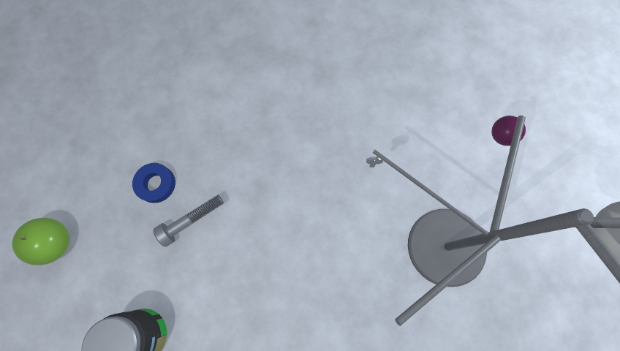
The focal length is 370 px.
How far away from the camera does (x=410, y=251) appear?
0.61 metres

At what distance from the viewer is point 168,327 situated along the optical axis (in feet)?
1.97

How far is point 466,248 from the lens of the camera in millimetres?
609

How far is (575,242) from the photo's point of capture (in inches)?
24.45

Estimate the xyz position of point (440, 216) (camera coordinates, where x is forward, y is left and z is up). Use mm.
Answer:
(624, -222, -69)

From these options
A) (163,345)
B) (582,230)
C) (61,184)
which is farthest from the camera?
(61,184)

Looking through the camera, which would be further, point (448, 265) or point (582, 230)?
point (448, 265)

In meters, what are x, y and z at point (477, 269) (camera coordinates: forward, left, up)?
(0.600, -0.274, -0.154)

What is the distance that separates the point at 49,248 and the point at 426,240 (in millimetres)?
610

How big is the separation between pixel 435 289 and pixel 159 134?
0.55 metres

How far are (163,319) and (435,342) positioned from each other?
44.0cm

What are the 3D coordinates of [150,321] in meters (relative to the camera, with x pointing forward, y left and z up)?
(0.558, 0.242, -0.222)

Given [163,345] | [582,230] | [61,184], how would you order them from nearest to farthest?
[582,230] < [163,345] < [61,184]

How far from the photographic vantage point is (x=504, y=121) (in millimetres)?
508

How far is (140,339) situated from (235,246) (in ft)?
0.64

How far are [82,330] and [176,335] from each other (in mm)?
157

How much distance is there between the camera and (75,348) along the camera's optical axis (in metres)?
0.60

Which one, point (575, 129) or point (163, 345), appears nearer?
point (163, 345)

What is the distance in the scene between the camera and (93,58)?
2.420 ft

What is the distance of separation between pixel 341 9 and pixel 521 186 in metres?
0.49

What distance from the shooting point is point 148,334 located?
1.749 feet

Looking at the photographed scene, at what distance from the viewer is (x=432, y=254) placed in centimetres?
60.8

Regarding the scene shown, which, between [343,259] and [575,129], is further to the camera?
[575,129]
